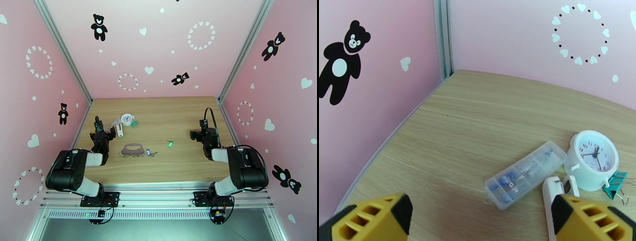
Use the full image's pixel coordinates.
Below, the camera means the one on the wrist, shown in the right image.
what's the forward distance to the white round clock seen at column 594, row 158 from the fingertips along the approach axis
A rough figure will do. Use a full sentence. For the fingertips to be even with the white round clock seen at column 594, row 158, the arm must advance 9 cm.
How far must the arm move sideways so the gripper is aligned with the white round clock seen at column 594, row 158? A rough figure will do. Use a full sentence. Compared with the fingertips, the white round clock seen at column 594, row 158 sits off to the side by 16 cm to the right.
